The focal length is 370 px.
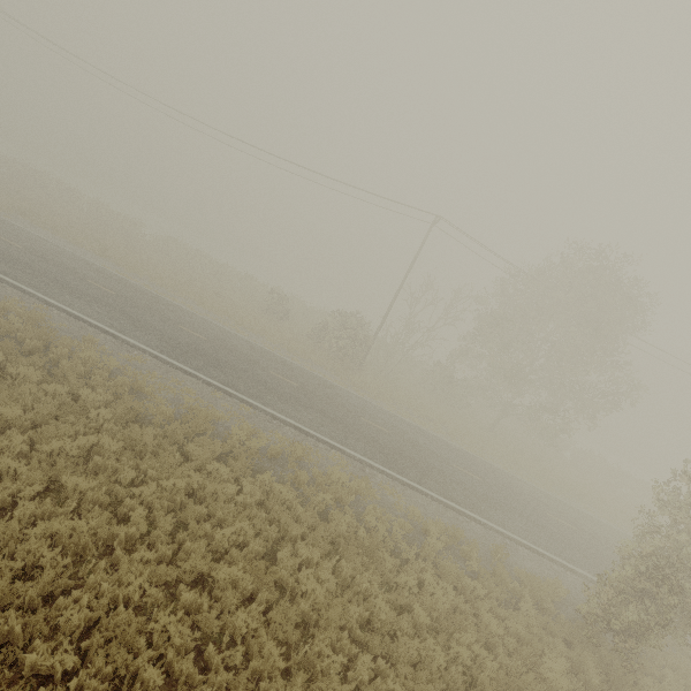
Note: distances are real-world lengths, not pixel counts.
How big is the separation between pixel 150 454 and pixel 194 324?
36.4 ft

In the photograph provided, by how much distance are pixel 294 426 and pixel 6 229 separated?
1894cm

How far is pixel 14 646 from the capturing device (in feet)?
16.4

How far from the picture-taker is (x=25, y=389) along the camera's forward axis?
29.8 feet

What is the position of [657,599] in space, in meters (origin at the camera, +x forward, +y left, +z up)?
(9.63, -8.11, -6.62)

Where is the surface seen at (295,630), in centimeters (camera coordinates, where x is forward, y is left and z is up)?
(713, 98, -556)

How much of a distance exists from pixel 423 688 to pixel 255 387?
11252 mm

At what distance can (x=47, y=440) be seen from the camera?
321 inches

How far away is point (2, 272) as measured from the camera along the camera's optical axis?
14638 millimetres

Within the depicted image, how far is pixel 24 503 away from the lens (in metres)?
6.62

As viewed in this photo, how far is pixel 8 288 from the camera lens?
13969 millimetres

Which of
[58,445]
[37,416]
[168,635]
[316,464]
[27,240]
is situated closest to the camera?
[168,635]

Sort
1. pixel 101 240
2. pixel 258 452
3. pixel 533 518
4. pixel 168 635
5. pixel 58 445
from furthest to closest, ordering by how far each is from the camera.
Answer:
pixel 101 240, pixel 533 518, pixel 258 452, pixel 58 445, pixel 168 635

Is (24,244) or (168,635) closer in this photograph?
(168,635)

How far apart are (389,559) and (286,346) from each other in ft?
53.4

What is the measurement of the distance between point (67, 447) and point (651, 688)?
1562 cm

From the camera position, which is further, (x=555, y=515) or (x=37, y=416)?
(x=555, y=515)

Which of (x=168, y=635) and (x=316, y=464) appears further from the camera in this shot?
(x=316, y=464)

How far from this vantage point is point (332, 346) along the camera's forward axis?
1055 inches

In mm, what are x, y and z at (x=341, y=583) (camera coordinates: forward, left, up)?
(8577, 97, -5569)

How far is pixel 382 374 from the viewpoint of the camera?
92.5 feet

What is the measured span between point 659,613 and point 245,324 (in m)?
22.3
